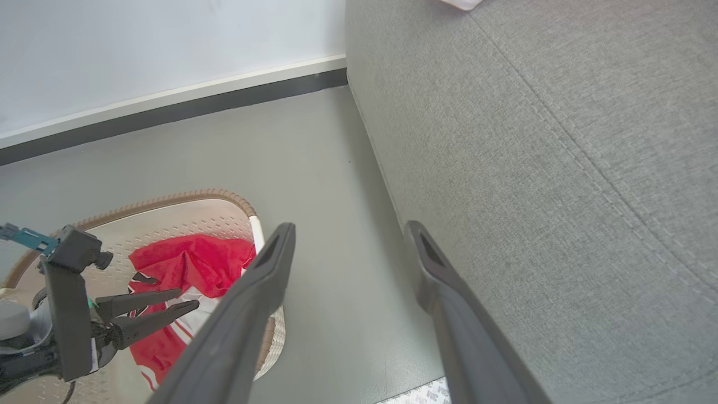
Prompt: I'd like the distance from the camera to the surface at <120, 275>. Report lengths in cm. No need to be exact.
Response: 40

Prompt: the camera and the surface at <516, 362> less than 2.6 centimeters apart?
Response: nope

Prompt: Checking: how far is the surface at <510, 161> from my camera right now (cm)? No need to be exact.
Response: 16

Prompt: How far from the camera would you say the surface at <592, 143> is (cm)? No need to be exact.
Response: 13

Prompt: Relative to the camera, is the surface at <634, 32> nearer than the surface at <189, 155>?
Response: yep

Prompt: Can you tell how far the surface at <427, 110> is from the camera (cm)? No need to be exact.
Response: 23

